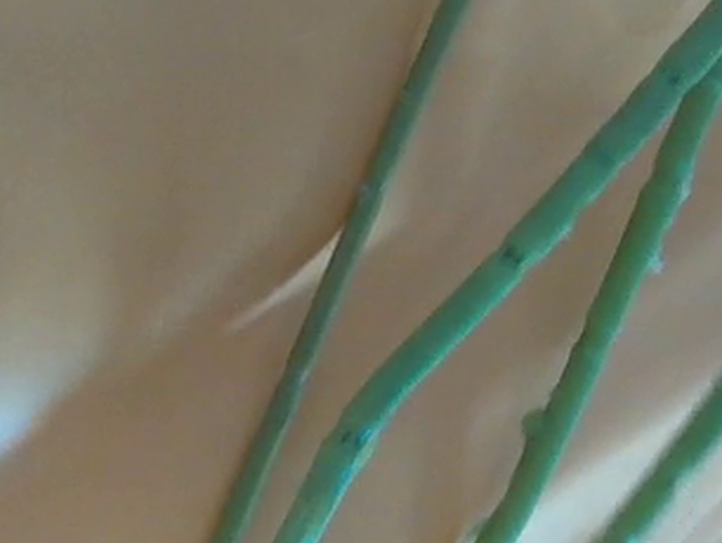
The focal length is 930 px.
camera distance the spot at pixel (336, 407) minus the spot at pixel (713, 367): -4.8 centimeters
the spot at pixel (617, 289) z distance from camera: 14.8 centimeters
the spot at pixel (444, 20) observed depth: 11.4 centimeters
